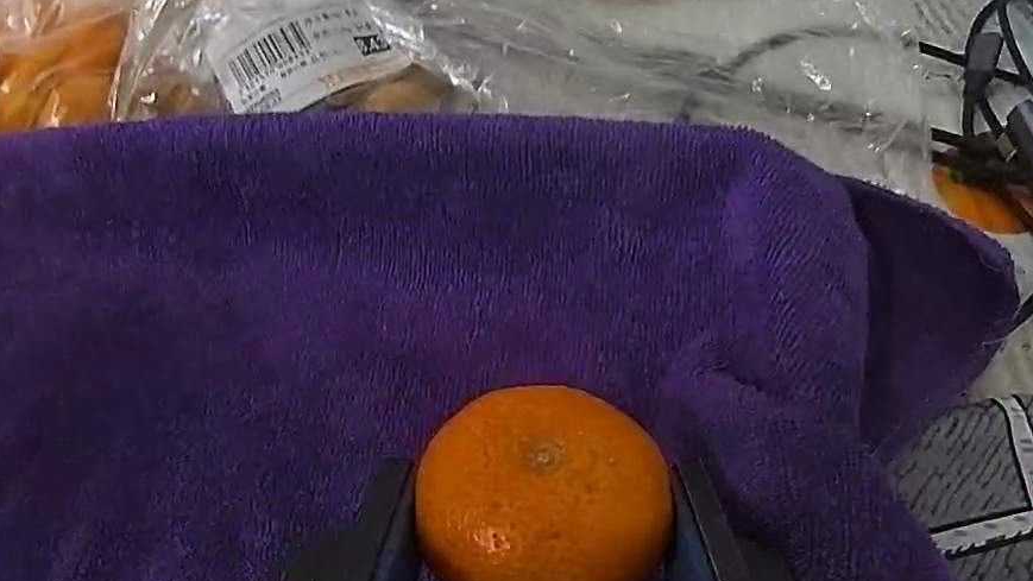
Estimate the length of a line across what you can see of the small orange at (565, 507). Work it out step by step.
Actual size ~ 3.6 cm
Edge pixels: (416, 507), (671, 507)
Size in pixels = 671 - 416 = 255 px
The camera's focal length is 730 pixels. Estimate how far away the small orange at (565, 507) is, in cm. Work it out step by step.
Depth = focal length * actual size / size in pixels = 730 * 3.6 / 255 = 10.3 cm
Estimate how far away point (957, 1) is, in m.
0.263
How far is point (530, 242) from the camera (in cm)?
16.4
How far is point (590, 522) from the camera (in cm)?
9.6
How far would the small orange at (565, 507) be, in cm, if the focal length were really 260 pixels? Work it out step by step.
Depth = focal length * actual size / size in pixels = 260 * 3.6 / 255 = 3.7 cm
